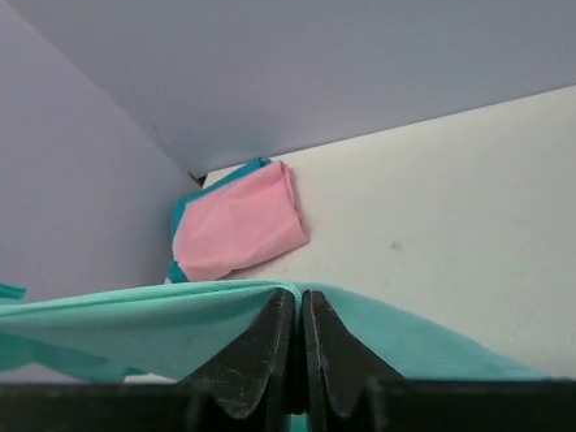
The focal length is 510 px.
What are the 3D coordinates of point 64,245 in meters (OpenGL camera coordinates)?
(-0.388, -0.051, -0.894)

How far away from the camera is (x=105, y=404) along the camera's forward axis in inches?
1.29

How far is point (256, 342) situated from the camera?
0.099 metres

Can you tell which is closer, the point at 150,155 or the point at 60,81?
the point at 60,81

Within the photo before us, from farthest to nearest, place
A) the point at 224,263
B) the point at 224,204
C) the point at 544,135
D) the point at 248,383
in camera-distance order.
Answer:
the point at 224,204, the point at 224,263, the point at 544,135, the point at 248,383

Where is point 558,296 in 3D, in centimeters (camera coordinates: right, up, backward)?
(31.5, -9.3, -58.3)

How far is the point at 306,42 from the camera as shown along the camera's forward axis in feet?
2.647

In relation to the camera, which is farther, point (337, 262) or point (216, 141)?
point (216, 141)

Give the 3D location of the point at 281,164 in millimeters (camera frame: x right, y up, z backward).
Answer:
(-11, 95, -954)

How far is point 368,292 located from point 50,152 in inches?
23.46

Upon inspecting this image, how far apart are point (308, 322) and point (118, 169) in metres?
0.970

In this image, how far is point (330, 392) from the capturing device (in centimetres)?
7.3

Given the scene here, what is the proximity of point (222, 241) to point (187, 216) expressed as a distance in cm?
14.2

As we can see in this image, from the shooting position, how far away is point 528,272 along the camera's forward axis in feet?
2.031

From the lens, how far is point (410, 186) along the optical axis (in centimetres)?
80.8

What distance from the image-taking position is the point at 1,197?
81.3 centimetres

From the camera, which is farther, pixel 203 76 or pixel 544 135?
pixel 203 76

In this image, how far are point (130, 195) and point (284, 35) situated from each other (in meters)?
0.453

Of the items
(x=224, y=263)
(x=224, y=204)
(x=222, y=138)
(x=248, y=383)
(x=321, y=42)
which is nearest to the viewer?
(x=248, y=383)

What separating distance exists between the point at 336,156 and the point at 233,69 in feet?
0.786

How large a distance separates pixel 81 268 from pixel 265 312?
0.875m

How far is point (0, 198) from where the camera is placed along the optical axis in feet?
2.660

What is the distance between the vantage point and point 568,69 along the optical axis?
2.415ft
